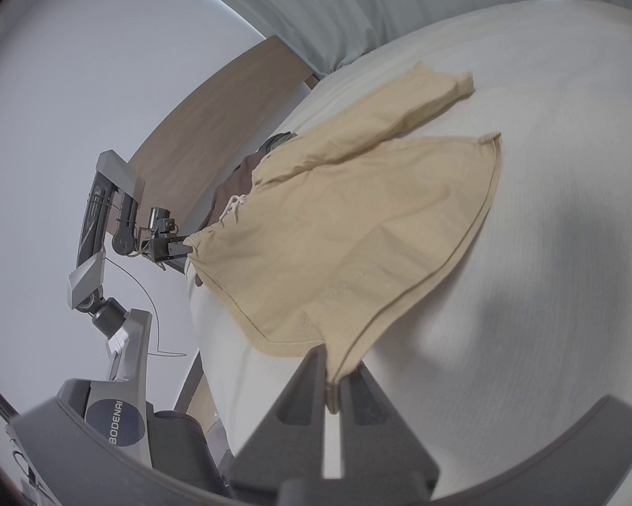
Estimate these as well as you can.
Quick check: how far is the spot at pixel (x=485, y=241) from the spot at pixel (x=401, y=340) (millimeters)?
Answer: 84 mm.
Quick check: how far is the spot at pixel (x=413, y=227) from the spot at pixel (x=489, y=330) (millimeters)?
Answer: 77 mm.
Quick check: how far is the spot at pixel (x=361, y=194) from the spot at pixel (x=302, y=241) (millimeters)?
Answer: 81 mm.
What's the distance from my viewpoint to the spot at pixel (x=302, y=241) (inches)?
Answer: 9 in.
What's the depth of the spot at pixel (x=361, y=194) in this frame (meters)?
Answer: 0.19 m.
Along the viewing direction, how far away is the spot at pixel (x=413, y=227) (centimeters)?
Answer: 12 cm.
